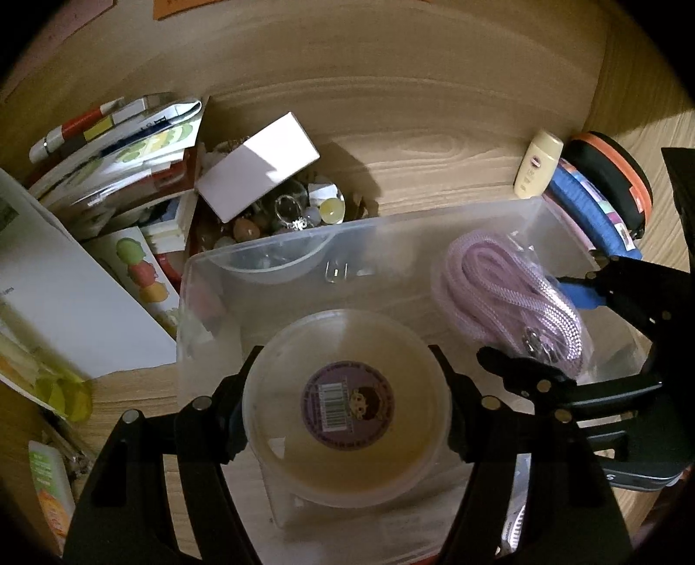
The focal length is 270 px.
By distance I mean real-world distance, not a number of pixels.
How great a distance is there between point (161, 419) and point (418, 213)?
0.520 feet

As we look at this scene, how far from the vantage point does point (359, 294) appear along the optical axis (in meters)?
0.199

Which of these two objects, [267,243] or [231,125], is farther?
[231,125]

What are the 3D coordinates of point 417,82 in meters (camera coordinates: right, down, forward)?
(0.060, -0.172, 0.177)

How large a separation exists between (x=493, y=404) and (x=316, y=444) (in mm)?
62

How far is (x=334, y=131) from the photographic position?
0.653 ft

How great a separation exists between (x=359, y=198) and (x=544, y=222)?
15.6cm

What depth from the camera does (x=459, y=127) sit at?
0.735 ft

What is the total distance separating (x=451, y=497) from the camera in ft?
0.371

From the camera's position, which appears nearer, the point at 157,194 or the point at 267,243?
the point at 157,194

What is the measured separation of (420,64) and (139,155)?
0.215 metres

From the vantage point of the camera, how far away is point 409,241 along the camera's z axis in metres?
0.169

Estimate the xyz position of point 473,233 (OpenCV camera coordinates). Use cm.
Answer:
(8.6, -3.3, 16.6)

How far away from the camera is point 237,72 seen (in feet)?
0.439

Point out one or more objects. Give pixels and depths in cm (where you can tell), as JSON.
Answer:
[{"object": "round lidded tub", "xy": [345, 409], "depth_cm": 9.0}, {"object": "clear bin", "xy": [269, 257]}]

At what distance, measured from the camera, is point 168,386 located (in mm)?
153

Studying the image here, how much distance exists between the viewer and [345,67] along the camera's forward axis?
6.13 inches

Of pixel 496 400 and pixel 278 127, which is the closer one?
pixel 496 400
